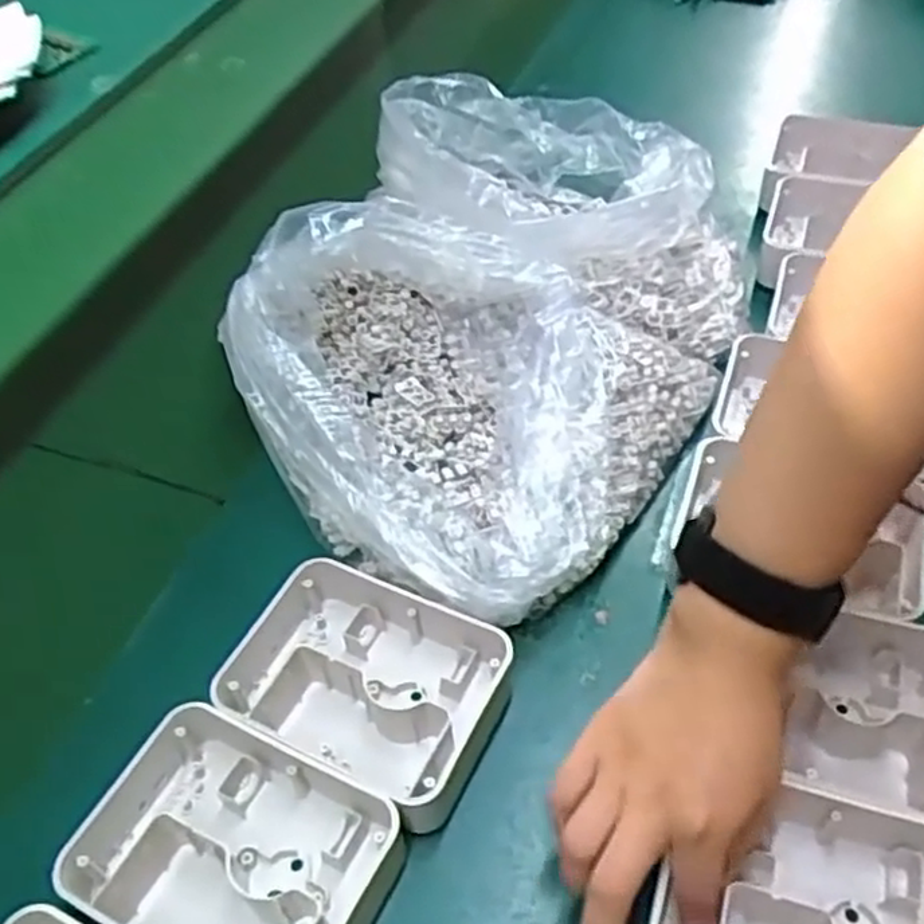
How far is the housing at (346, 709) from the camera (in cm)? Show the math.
Edge pixels: (266, 608), (485, 749)
Actual span ≈ 13.3 cm
Span in the image = √((485 − 266)² + (749 − 608)²) = 260 px
Focal length ≈ 900 px
Distance from the camera = focal length × actual span ÷ span in the image = 900 × 13.3 ÷ 260 = 46.0 cm
